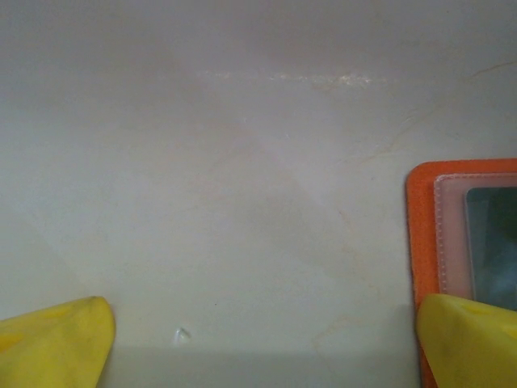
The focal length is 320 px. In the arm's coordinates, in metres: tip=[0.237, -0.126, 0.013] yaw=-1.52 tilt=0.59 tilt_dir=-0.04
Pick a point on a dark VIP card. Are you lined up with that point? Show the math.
Dark VIP card: pixel (490, 205)
Where the gripper would land: (263, 310)
Offset right in the image: about 0.071 m
Offset up in the image: about 0.029 m
Image right, in the arm's axes = (cos(yaw), sin(yaw)) = (cos(-1.52), sin(-1.52)) = (0.051, -0.999)
Image up, in the arm's axes = (-sin(yaw), cos(yaw)) = (0.999, 0.051)
Move = offset right * image right + offset up * image up = 0.071 * (0.051, -0.999) + 0.029 * (0.999, 0.051) = (0.033, -0.069) m
Goal = tip + move = (0.237, -0.126) + (0.033, -0.069) = (0.270, -0.195) m
Distance to move = sqrt(0.033^2 + (-0.069)^2) = 0.076 m
Lined up (within 0.02 m)? 0.076 >= 0.02, so no
